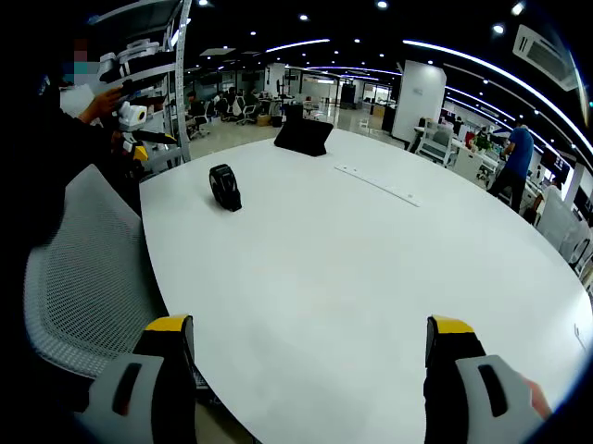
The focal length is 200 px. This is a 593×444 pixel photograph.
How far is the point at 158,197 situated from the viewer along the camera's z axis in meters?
0.454

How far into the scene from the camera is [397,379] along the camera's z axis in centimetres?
17.0

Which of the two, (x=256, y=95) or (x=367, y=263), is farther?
(x=256, y=95)

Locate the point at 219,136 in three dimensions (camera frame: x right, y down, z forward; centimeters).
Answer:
(-178.7, -192.9, 358.0)

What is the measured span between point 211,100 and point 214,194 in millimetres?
5998

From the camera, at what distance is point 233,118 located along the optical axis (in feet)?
14.814

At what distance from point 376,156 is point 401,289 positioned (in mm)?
658

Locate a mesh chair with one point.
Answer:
(83,278)

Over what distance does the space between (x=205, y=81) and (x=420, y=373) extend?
6.901 metres

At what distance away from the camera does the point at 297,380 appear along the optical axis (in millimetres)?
175

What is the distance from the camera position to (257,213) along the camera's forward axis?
1.355ft

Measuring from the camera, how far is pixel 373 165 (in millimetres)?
688

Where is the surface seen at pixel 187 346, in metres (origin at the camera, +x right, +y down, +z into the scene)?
(-0.061, 0.063, 0.076)

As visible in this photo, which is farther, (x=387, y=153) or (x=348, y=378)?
(x=387, y=153)

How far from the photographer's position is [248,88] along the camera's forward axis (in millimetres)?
4957

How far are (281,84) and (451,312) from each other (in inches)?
261.52

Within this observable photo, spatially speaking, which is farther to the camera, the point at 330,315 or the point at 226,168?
the point at 226,168

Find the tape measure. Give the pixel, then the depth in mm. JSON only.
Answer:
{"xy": [224, 187], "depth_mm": 387}

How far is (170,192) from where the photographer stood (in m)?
0.473
